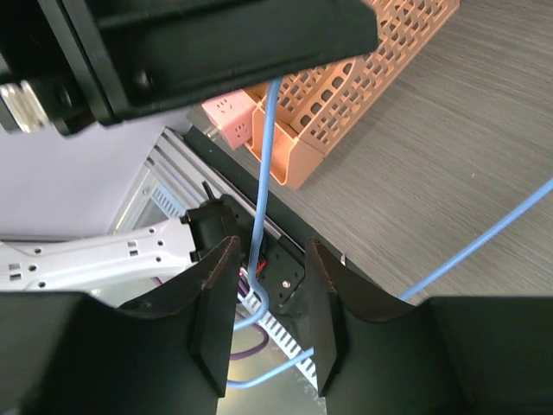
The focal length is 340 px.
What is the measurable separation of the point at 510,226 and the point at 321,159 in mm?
244

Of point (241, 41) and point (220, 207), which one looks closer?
point (241, 41)

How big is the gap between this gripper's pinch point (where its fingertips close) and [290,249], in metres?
0.356

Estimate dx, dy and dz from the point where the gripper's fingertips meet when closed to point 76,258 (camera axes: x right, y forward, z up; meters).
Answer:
(-0.200, 0.188, -0.034)

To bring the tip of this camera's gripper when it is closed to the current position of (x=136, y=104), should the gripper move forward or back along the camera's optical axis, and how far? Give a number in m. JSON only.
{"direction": "back", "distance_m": 0.058}

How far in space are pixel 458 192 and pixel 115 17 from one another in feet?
1.334

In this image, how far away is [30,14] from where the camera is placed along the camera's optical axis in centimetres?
9.0

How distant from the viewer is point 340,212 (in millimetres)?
472

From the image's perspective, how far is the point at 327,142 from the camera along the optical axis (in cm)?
46.9

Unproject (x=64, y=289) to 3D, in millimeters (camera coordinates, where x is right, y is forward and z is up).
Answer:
(-212, 332, -81)

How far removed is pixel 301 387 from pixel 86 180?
0.523 m

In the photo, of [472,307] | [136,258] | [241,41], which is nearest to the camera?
[472,307]

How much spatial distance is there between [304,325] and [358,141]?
26.8 cm

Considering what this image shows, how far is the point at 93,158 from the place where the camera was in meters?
0.616

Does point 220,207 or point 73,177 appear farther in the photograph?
point 73,177

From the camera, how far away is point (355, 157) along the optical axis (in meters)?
0.469

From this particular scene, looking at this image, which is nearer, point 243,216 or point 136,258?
point 136,258

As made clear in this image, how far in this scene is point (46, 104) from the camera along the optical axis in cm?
7.6

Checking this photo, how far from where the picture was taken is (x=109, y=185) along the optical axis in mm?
674

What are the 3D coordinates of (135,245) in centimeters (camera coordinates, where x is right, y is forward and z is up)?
(-15.6, 36.9, -4.2)

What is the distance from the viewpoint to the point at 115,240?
0.364 meters

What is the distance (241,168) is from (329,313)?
0.502m

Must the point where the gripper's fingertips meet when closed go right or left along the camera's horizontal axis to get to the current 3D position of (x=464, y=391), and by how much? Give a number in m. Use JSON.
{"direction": "right", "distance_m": 0.022}

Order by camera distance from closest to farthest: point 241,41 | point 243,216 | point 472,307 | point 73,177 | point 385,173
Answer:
point 472,307 → point 241,41 → point 385,173 → point 243,216 → point 73,177

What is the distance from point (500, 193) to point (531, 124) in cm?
8.1

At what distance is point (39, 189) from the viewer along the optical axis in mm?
582

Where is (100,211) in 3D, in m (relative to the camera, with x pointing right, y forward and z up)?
(-0.368, 0.698, -0.009)
